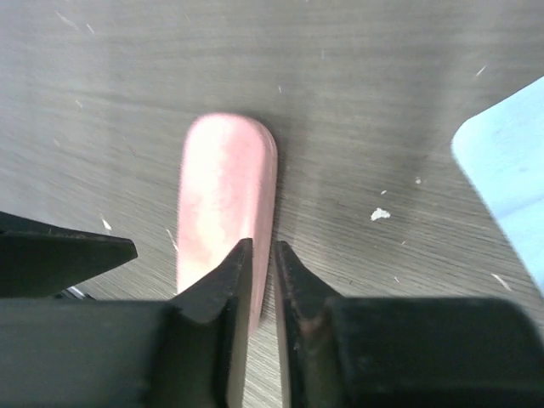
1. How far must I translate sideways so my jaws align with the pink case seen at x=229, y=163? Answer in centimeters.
2.1 cm left.
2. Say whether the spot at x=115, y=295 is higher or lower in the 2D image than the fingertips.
Lower.
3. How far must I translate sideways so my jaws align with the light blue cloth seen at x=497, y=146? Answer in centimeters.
10.7 cm right.
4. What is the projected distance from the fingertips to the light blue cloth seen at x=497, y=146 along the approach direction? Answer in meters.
0.035 m.
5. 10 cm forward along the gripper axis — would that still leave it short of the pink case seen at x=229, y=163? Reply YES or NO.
NO.
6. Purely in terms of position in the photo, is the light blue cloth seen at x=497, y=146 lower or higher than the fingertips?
Higher.
